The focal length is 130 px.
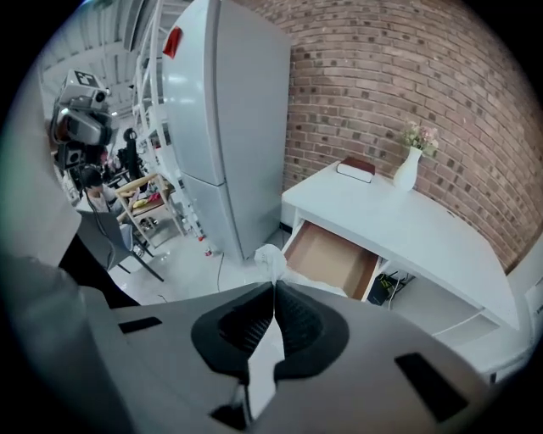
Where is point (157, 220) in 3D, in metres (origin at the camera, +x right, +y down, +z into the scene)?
(-1.572, 0.045, 1.398)

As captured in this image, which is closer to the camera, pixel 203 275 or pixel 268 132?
pixel 268 132

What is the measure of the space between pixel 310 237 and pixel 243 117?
0.621 metres

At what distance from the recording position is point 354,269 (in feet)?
1.452

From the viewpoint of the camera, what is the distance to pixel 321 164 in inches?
33.53

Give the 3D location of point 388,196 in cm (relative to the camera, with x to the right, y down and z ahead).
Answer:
(47.2, -8.8, 42.6)

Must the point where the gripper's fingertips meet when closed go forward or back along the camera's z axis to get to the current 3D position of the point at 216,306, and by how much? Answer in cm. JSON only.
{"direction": "back", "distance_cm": 4.3}

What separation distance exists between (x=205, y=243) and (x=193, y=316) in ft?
4.365

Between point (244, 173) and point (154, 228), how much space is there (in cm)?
151.0

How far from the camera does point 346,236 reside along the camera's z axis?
0.311 metres

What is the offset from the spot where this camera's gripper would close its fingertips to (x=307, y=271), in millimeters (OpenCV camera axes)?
(140, 160, 370)

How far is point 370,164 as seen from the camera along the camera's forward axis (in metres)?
0.585

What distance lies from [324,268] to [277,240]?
2.697 ft

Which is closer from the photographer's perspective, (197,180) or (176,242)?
(197,180)

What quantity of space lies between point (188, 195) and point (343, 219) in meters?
1.081

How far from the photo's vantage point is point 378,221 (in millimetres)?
306

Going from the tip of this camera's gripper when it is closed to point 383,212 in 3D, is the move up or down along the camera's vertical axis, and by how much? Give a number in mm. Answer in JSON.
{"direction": "up", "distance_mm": 70}

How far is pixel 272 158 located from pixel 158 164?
1543 mm

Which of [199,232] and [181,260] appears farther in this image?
[199,232]

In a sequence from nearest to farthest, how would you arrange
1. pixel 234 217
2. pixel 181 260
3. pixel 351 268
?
pixel 351 268
pixel 234 217
pixel 181 260

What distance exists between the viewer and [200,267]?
3.265ft

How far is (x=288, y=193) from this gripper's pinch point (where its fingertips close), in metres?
0.305

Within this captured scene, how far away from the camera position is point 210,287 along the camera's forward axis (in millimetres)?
871

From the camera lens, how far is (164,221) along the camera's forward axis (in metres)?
1.397

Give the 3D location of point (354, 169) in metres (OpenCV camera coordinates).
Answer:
(0.358, -0.212, 0.501)

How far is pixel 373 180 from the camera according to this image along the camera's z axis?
0.528 m

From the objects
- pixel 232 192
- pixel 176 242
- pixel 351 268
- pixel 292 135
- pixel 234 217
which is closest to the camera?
pixel 351 268
